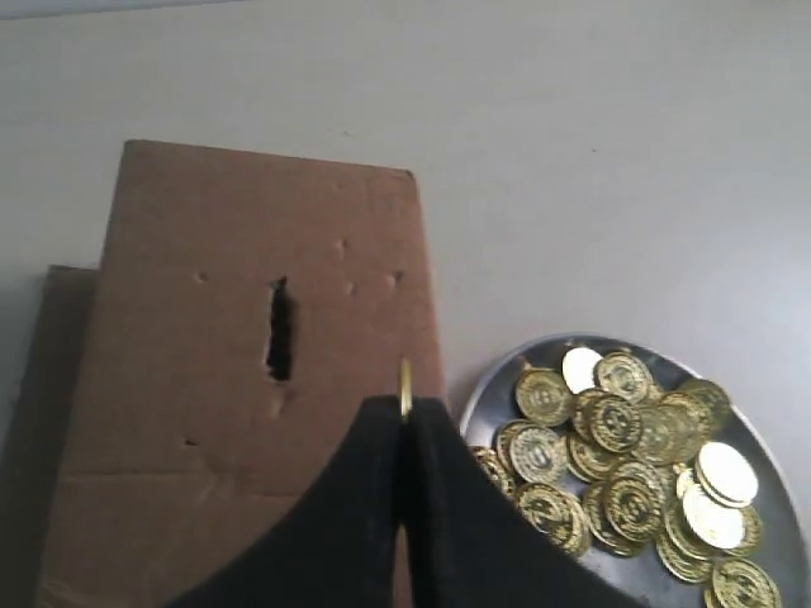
breadth of the gold coin at [545, 399]: 1.4 in
the brown cardboard box at [193, 449] z-depth: 8.5 in
estimated depth of the plate at [640, 575]: 13.2 in
